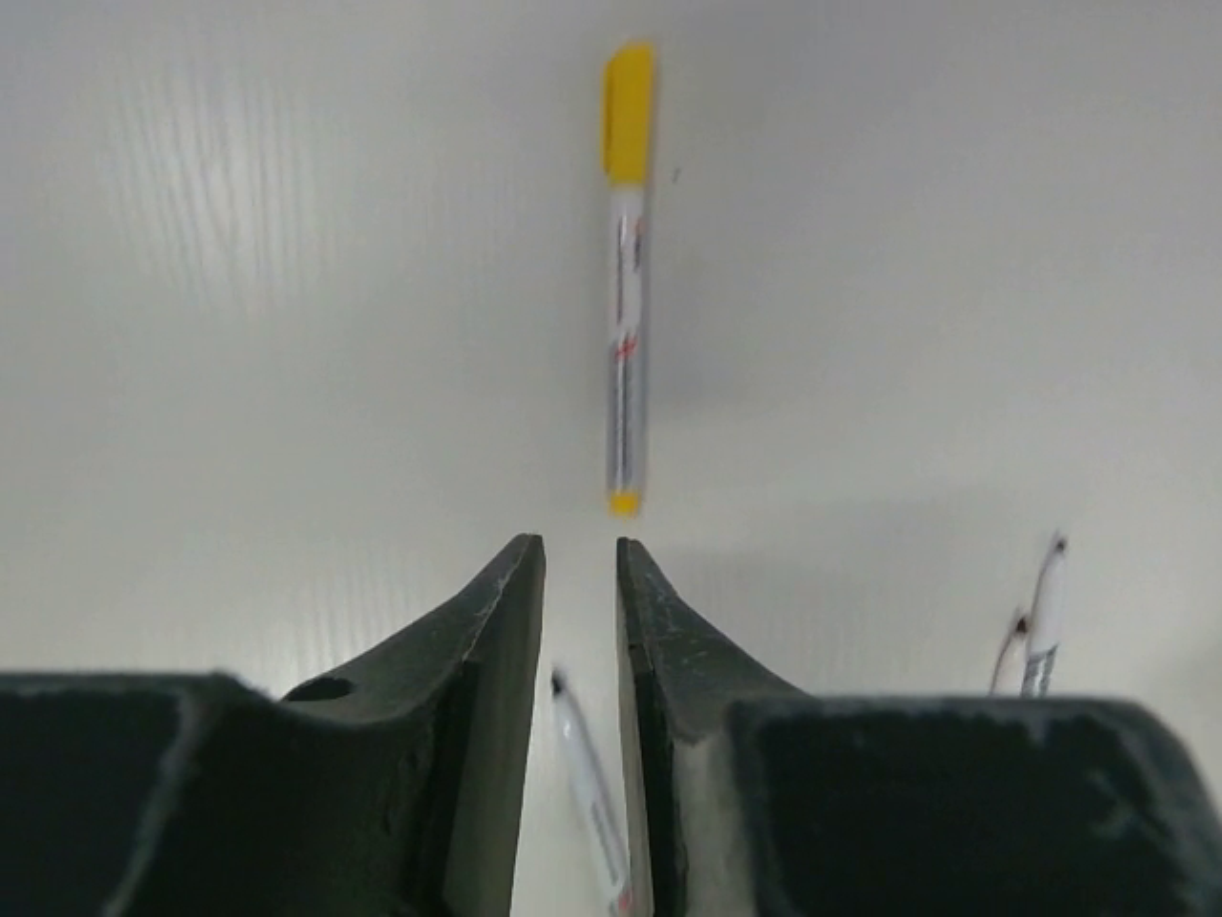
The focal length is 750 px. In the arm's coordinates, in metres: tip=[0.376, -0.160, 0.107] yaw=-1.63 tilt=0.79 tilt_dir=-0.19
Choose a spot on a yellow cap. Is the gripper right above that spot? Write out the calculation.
Yellow cap: at (631, 71)
Going straight down, the gripper lands at: (578, 497)
Offset right in the picture ≈ 0.015 m
Offset up in the picture ≈ 0.130 m
Picture right, in the arm's axes = (cos(yaw), sin(yaw)) = (cos(-1.63), sin(-1.63)) = (-0.059, -0.998)
Picture up, in the arm's axes = (-sin(yaw), cos(yaw)) = (0.998, -0.059)
Move = offset right × picture right + offset up × picture up = 0.015 × (-0.059, -0.998) + 0.130 × (0.998, -0.059) = (0.129, -0.023) m
New position = tip + move = (0.376, -0.160) + (0.129, -0.023) = (0.505, -0.183) m
Distance to move = √(0.129² + (-0.023)²) = 0.131 m
Lined up (within 0.02 m)? 0.131 ≥ 0.02, so no
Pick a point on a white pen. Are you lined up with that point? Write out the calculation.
White pen: at (587, 784)
Going straight down, the gripper lands at: (578, 497)
Offset right in the picture ≈ 0.003 m
Offset up in the picture ≈ -0.099 m
Picture right, in the arm's axes = (cos(yaw), sin(yaw)) = (cos(-1.63), sin(-1.63)) = (-0.059, -0.998)
Picture up, in the arm's axes = (-sin(yaw), cos(yaw)) = (0.998, -0.059)
Move = offset right × picture right + offset up × picture up = 0.003 × (-0.059, -0.998) + (-0.099) × (0.998, -0.059) = (-0.099, 0.003) m
New position = tip + move = (0.376, -0.160) + (-0.099, 0.003) = (0.277, -0.157) m
Distance to move = √((-0.099)² + 0.003²) = 0.099 m
Lined up (within 0.02 m)? 0.099 ≥ 0.02, so no
